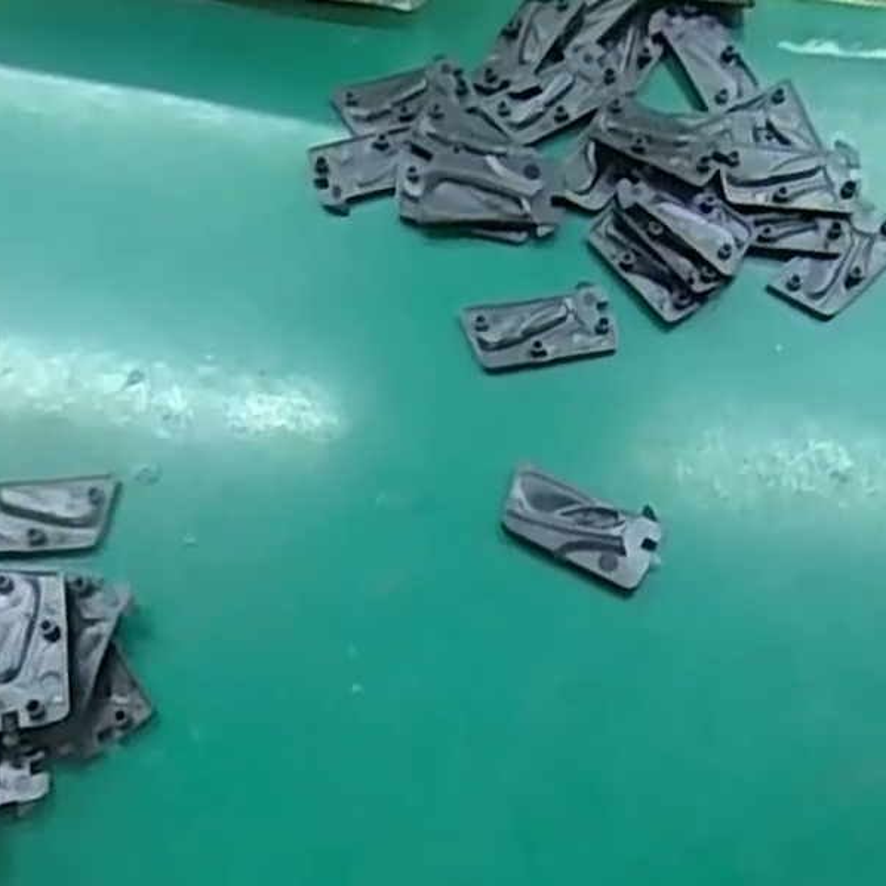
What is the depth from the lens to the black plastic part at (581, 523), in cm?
24.0
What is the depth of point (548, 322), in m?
0.257
